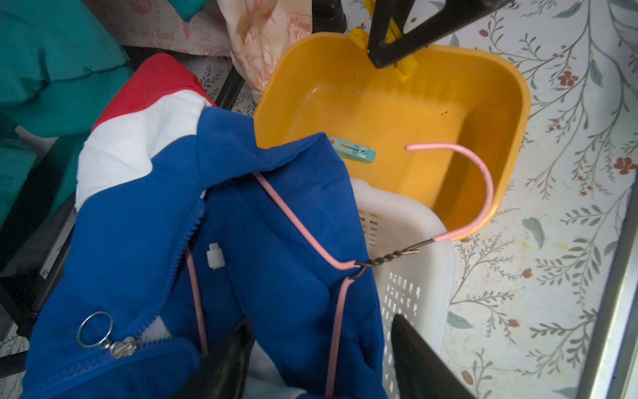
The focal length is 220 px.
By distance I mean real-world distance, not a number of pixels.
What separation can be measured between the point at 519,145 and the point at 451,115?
0.308 feet

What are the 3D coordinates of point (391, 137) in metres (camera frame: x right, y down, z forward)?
(0.086, -0.068, 0.264)

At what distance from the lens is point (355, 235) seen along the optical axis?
0.143 meters

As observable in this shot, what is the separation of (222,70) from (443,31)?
36.4 centimetres

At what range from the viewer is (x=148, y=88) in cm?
16.5

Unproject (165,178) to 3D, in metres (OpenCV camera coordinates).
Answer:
(-0.102, -0.013, 0.149)

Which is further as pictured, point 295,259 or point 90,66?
point 90,66

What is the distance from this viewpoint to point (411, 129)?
0.260m

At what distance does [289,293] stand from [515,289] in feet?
0.687

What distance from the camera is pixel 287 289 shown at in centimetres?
14.2

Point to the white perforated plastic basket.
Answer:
(407, 242)

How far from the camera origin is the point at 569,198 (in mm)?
207

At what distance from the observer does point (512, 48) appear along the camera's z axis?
9.81 inches

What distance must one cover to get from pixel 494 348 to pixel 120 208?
32.1cm

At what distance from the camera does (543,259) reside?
20.3cm

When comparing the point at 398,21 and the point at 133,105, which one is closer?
the point at 398,21

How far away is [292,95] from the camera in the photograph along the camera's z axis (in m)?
0.283

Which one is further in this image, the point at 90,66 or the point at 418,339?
the point at 90,66
